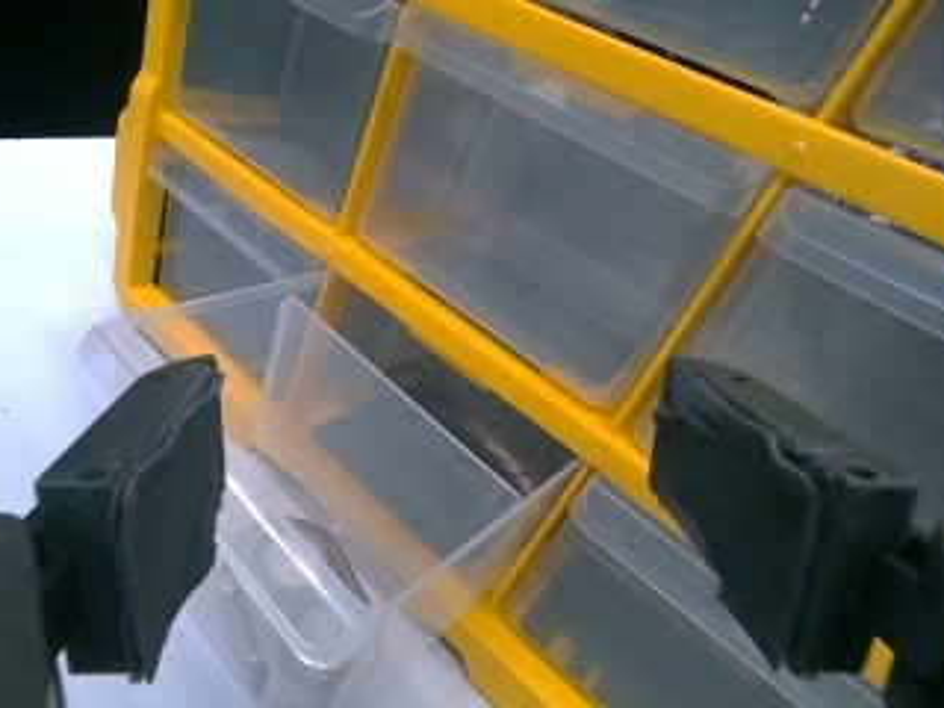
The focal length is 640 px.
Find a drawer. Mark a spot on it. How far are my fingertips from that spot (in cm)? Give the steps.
Where the fingertips would meet: pixel (436, 391), depth ≈ 11.2 cm
Drawer: pixel (559, 207), depth ≈ 18.9 cm
Forward = object depth − fingertip depth = 18.9 − 11.2 = 7.7 cm
Right of the fingertips ≈ 4.2 cm
Down from the fingertips ≈ -5.0 cm
Straight-line distance = √(forward² + right² + down²) = √(7.7² + 4.2² + (-5.0)²) = 10.1 cm
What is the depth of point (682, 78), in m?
0.155
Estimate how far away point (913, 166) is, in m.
0.134
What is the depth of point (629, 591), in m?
0.202
